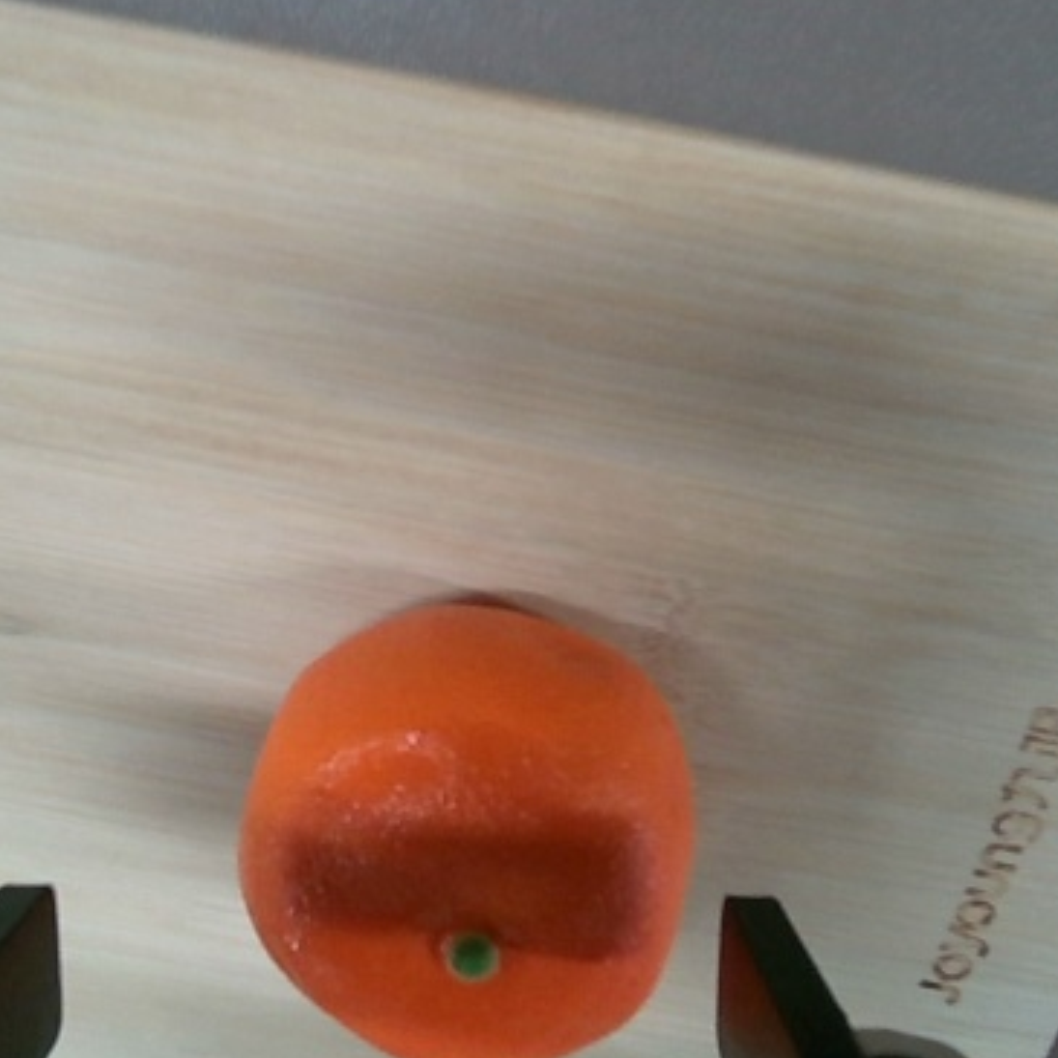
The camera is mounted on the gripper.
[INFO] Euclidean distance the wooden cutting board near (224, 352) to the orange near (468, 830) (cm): 8.9
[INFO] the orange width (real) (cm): 6.8
